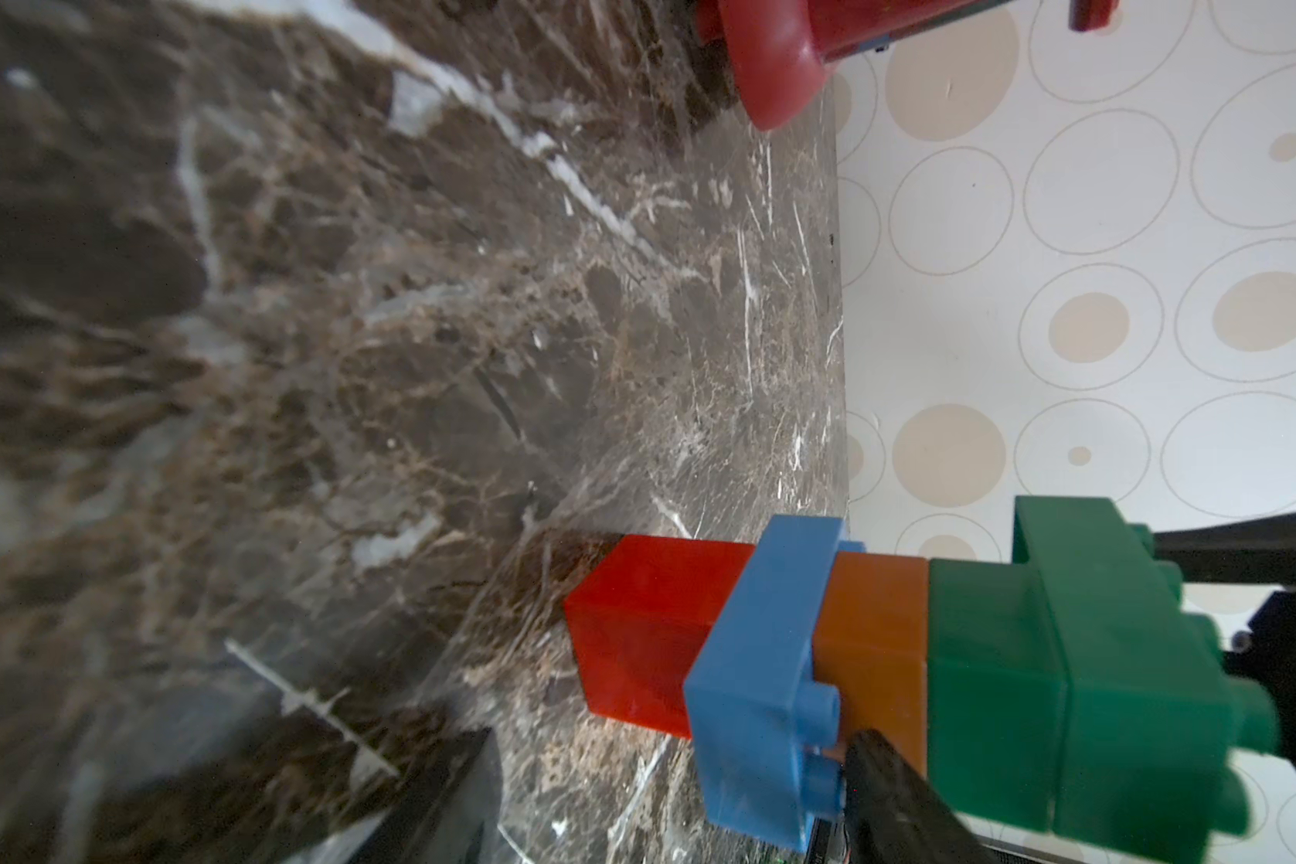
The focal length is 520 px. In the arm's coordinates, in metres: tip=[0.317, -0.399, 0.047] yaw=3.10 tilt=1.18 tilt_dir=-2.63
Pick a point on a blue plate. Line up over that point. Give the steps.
Blue plate: pixel (758, 682)
Going straight down, the gripper lands at: (666, 757)
Gap right in the image ≈ 0.000 m
Gap up in the image ≈ 0.016 m
Image right, in the arm's axes = (cos(yaw), sin(yaw)) = (cos(3.10), sin(3.10)) = (-0.999, 0.042)
Image up, in the arm's axes = (-sin(yaw), cos(yaw)) = (-0.042, -0.999)
Move = gap right * image right + gap up * image up = 0.000 * (-0.999, 0.042) + 0.016 * (-0.042, -0.999) = (-0.001, -0.016) m
New position = tip + move = (0.317, -0.399) + (-0.001, -0.016) = (0.316, -0.415) m
Distance to move = sqrt((-0.001)^2 + (-0.016)^2) = 0.016 m
Lined up before the move (within 0.02 m)? 0.016 < 0.02, so yes
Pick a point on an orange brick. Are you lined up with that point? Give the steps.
Orange brick: pixel (877, 635)
Going straight down, the gripper lands at: (666, 757)
Gap right in the image ≈ 0.015 m
Gap up in the image ≈ 0.022 m
Image right, in the arm's axes = (cos(yaw), sin(yaw)) = (cos(3.10), sin(3.10)) = (-0.999, 0.042)
Image up, in the arm's axes = (-sin(yaw), cos(yaw)) = (-0.042, -0.999)
Move = gap right * image right + gap up * image up = 0.015 * (-0.999, 0.042) + 0.022 * (-0.042, -0.999) = (-0.016, -0.021) m
New position = tip + move = (0.317, -0.399) + (-0.016, -0.021) = (0.301, -0.420) m
Distance to move = sqrt((-0.016)^2 + (-0.021)^2) = 0.026 m
Lined up (within 0.02 m)? 0.026 >= 0.02, so no
